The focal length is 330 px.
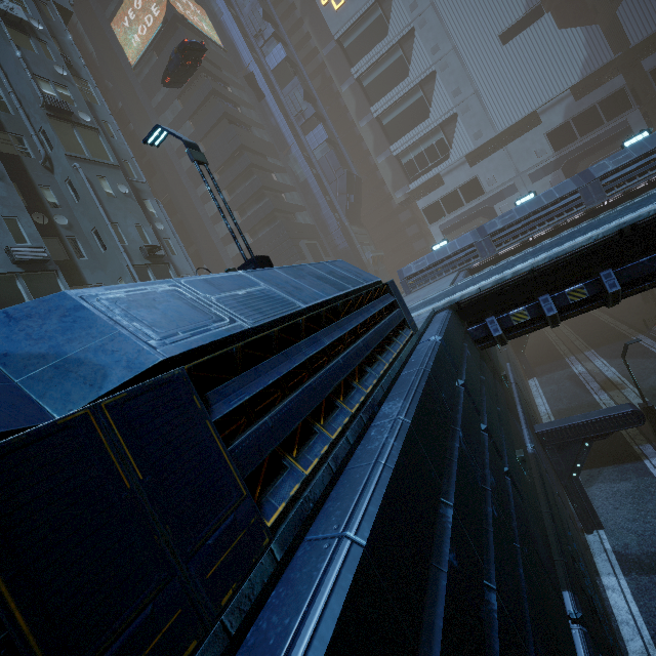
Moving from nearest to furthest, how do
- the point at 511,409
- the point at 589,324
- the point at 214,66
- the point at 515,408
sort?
the point at 511,409
the point at 515,408
the point at 589,324
the point at 214,66

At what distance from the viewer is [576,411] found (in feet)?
72.7

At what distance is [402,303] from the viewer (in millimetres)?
6570

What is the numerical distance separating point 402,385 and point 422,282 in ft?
67.7

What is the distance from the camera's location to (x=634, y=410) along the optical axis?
12273mm

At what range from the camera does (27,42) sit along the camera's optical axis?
60.4ft

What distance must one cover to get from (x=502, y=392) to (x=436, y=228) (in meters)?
40.1

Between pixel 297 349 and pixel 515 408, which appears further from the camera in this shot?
pixel 515 408

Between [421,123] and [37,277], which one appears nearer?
[37,277]

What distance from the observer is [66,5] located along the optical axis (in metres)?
24.0

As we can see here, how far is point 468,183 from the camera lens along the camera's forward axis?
43344 millimetres

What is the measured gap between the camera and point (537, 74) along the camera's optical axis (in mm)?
38000

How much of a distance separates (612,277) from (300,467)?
29.3ft

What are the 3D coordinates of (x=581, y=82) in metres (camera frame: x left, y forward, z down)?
(-28.71, 37.12, -27.79)

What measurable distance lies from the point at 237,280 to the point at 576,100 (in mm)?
54227

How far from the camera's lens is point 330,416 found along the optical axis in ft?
10.2

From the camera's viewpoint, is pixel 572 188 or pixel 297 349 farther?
pixel 572 188

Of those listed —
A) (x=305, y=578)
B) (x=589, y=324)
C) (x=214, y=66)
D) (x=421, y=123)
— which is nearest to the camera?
(x=305, y=578)

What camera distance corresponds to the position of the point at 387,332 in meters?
5.19

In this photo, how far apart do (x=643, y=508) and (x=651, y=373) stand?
12.7 m

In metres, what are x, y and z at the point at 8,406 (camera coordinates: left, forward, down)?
(1.50, 1.54, 0.37)

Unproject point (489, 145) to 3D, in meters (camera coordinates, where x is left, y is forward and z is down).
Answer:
(-21.24, 43.16, -24.07)

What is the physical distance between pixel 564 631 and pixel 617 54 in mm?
52012
